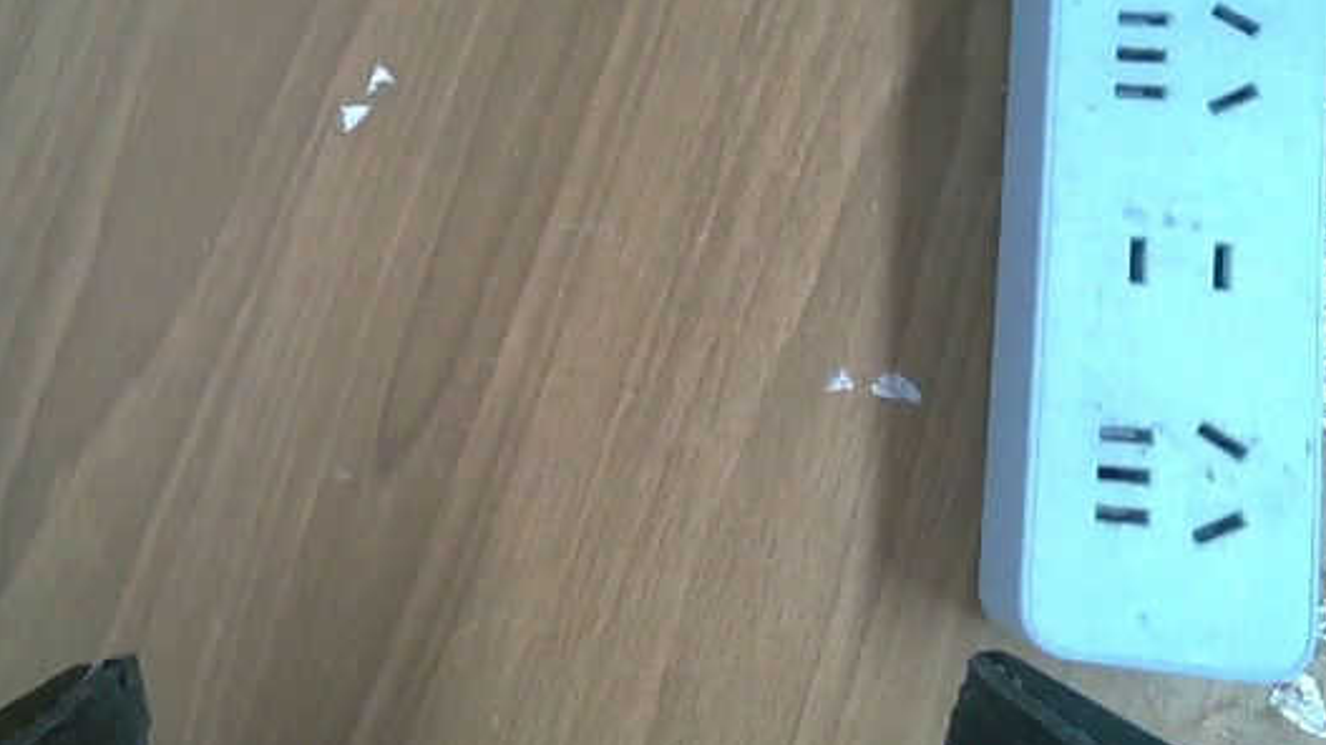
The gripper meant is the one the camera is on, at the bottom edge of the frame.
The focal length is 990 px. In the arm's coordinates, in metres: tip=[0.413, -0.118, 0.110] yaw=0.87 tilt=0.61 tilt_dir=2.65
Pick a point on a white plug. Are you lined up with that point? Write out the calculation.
White plug: at (1151, 539)
Going straight down, the gripper lands at: (616, 617)
Offset right in the image ≈ 0.086 m
Offset up in the image ≈ 0.014 m
Image right, in the arm's axes = (cos(yaw), sin(yaw)) = (cos(0.87), sin(0.87)) = (0.645, 0.764)
Image up, in the arm's axes = (-sin(yaw), cos(yaw)) = (-0.764, 0.645)
Move = offset right · image right + offset up · image up = 0.086 · (0.645, 0.764) + 0.014 · (-0.764, 0.645) = (0.045, 0.075) m
New position = tip + move = (0.413, -0.118) + (0.045, 0.075) = (0.458, -0.043) m
Distance to move = √(0.045² + 0.075²) = 0.087 m
Lined up (within 0.02 m)? 0.087 ≥ 0.02, so no
